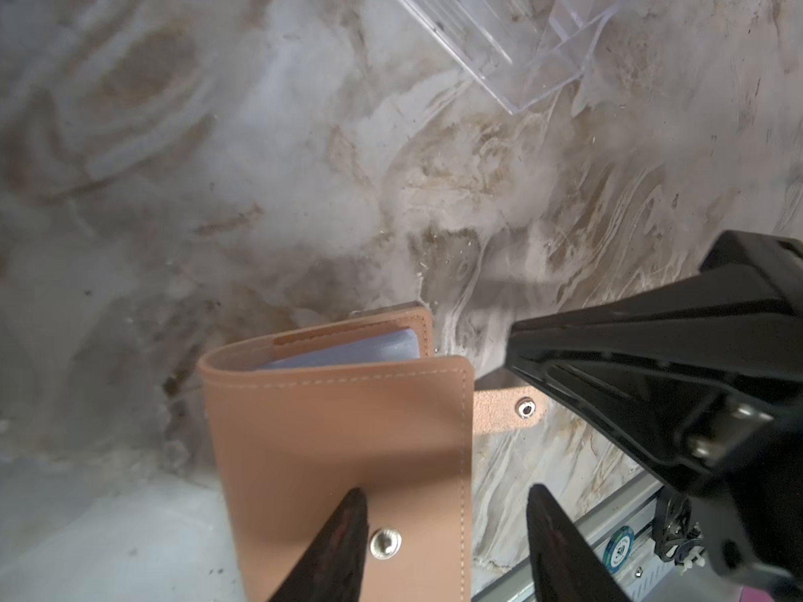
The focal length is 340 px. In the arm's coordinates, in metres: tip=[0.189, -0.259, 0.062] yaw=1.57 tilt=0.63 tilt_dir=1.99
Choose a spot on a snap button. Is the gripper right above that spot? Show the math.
Snap button: pixel (385, 542)
Spot straight below the gripper: (429, 495)
Error right in the image ≈ -0.012 m
Error up in the image ≈ -0.014 m
Image right, in the arm's axes = (cos(yaw), sin(yaw)) = (cos(1.57), sin(1.57)) = (0.001, 1.000)
Image up, in the arm's axes = (-sin(yaw), cos(yaw)) = (-1.000, 0.001)
Move = error right × image right + error up × image up = -0.012 × (0.001, 1.000) + (-0.014) × (-1.000, 0.001) = (0.014, -0.012) m
Goal = tip + move = (0.189, -0.259) + (0.014, -0.012) = (0.203, -0.271) m
Distance to move = √(0.014² + (-0.012)²) = 0.018 m
Lined up (within 0.02 m)? 0.018 < 0.02, so yes
